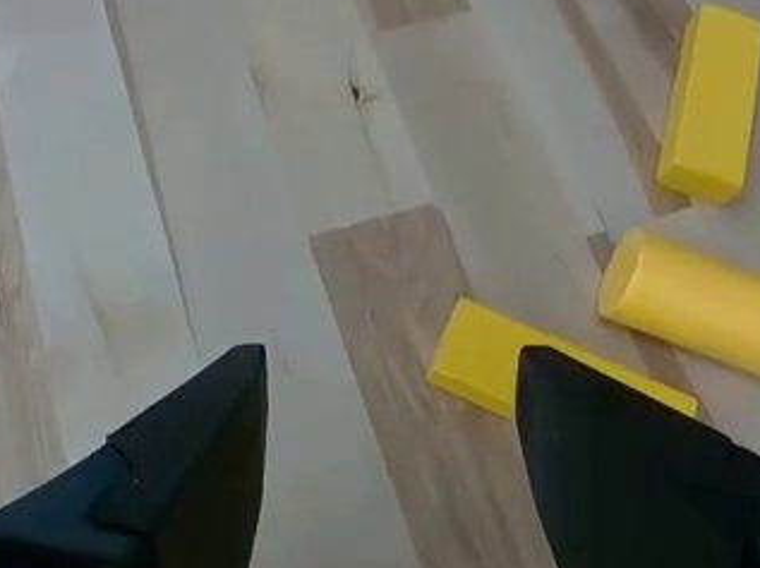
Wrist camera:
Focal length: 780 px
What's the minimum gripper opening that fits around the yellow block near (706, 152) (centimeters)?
2.8 centimeters
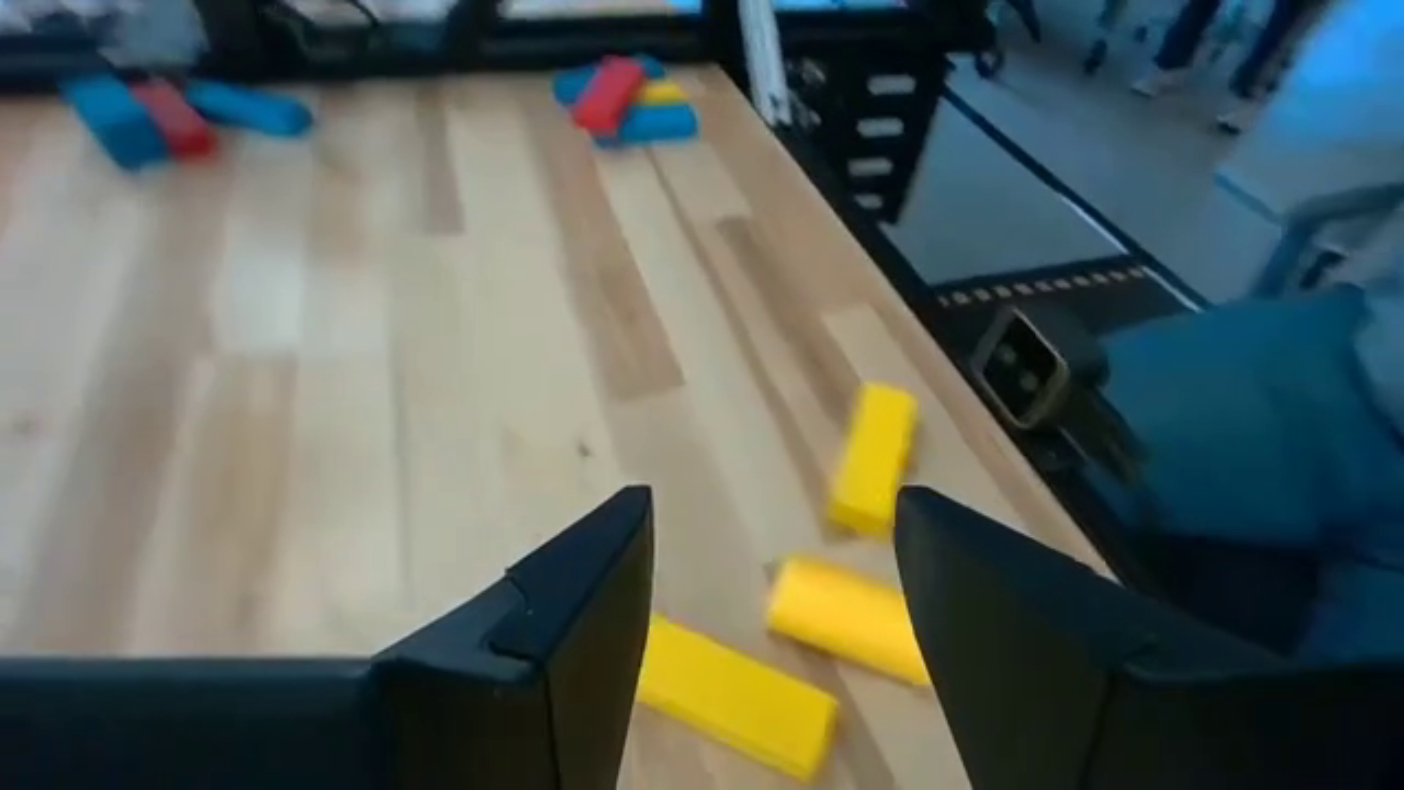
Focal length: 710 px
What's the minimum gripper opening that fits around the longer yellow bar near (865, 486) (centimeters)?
2.5 centimeters
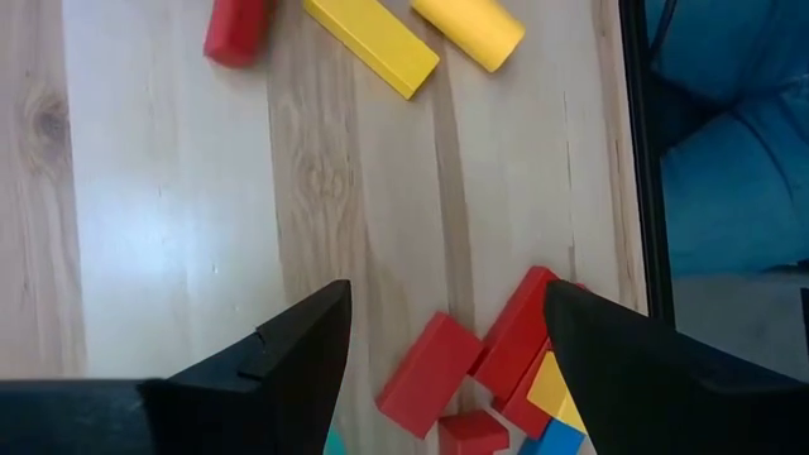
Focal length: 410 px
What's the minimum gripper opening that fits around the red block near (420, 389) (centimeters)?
3.2 centimeters
